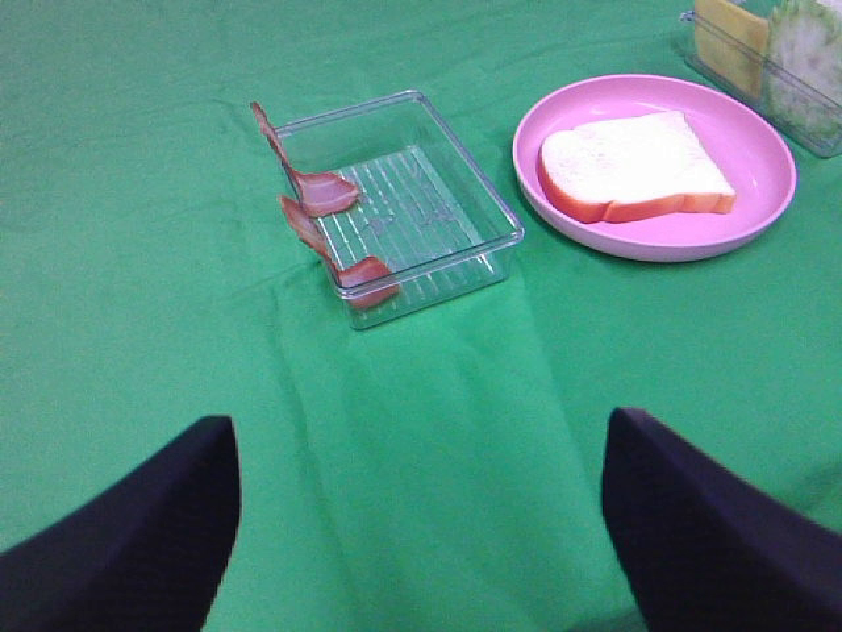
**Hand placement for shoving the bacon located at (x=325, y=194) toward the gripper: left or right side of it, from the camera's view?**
left

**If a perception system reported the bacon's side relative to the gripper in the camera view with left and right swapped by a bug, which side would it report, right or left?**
right

